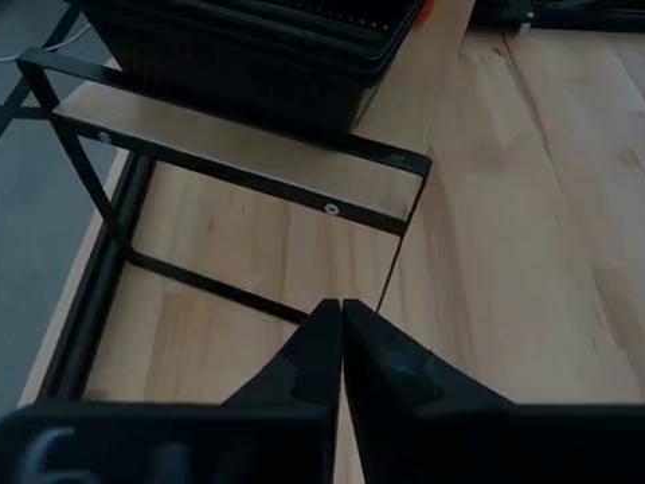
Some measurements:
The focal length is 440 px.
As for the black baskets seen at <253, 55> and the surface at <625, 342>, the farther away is the surface at <625, 342>.
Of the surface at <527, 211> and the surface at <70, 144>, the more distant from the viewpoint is the surface at <527, 211>.
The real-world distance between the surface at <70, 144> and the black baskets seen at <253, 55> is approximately 0.136 m.
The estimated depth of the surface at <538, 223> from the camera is 0.392 m.
